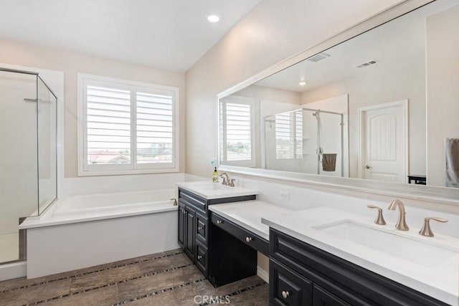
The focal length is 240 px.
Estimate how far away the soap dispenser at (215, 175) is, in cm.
305.7
